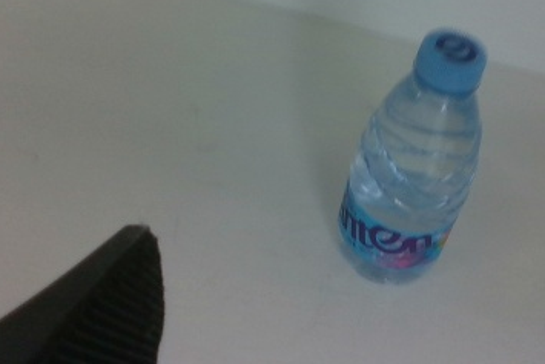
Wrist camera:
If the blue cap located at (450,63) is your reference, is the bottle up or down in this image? down
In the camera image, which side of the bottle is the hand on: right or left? left
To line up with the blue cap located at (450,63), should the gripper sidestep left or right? right
